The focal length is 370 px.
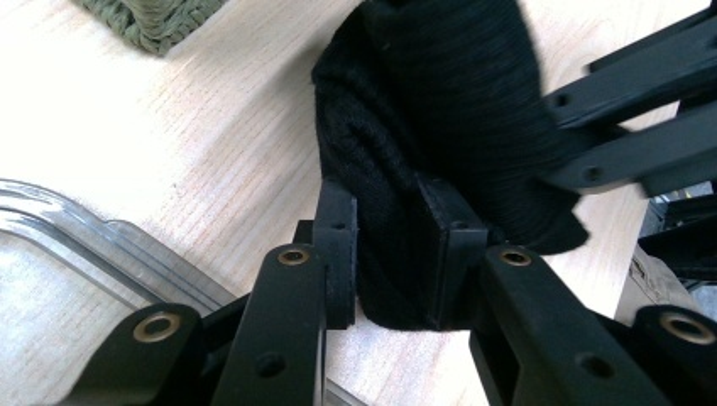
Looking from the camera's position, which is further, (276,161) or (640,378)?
(276,161)

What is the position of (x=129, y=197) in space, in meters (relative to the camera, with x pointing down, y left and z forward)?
(-0.002, 0.061, 0.097)

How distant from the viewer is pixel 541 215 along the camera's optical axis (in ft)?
0.308

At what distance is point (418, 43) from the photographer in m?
0.073

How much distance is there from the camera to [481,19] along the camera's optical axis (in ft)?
0.226

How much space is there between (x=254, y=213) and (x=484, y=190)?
0.064 m

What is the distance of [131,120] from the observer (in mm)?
101

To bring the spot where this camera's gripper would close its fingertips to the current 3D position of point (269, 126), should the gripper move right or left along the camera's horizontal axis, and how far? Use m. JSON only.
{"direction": "left", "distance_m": 0.038}

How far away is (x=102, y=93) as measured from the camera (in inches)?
3.92

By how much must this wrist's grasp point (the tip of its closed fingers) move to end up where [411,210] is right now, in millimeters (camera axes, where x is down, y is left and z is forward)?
(0, -3, -25)

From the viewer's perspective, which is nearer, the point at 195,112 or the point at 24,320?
the point at 24,320

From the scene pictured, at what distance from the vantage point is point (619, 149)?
0.077 m

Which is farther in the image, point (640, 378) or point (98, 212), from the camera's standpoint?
point (98, 212)

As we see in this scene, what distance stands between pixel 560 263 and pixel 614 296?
1.29 inches

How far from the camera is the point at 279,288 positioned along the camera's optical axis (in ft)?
0.189

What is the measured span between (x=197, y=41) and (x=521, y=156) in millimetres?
99

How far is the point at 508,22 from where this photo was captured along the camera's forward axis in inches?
2.78

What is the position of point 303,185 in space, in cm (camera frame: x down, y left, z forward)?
(-0.6, 1.7, 11.5)

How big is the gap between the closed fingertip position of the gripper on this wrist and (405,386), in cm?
5.5

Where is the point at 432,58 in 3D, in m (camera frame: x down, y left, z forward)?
(-0.029, -0.015, 0.074)

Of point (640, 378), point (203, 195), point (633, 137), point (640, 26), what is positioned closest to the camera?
point (640, 378)

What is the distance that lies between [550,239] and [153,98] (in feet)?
0.388

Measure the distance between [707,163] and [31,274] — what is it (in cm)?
15.2

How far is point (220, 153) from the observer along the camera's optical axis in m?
0.108

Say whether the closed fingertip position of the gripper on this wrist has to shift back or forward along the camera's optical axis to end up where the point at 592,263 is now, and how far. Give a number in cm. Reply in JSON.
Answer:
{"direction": "forward", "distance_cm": 4.4}

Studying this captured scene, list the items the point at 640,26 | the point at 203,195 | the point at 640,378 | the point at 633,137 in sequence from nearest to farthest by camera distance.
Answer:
the point at 640,378
the point at 633,137
the point at 203,195
the point at 640,26

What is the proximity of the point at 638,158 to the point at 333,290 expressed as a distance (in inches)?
2.68
